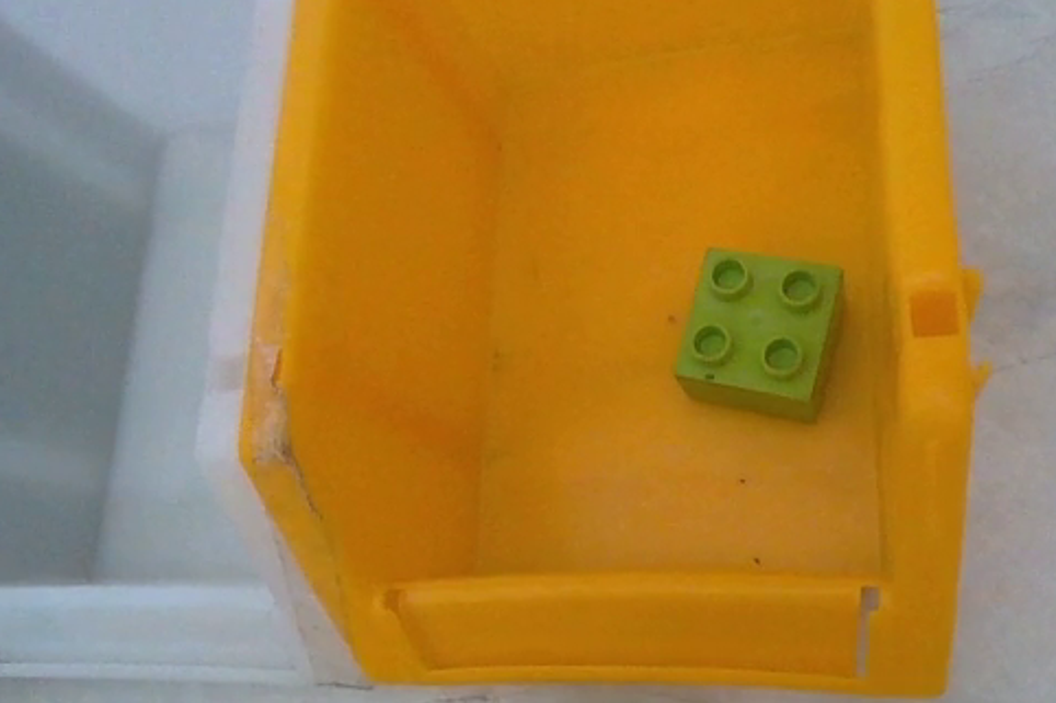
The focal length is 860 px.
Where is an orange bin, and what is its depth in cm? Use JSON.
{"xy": [531, 123], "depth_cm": 23.9}
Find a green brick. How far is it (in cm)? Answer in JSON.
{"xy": [763, 318], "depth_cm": 19.0}
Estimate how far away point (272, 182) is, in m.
0.16
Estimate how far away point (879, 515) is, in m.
0.19
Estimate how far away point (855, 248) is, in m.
0.21
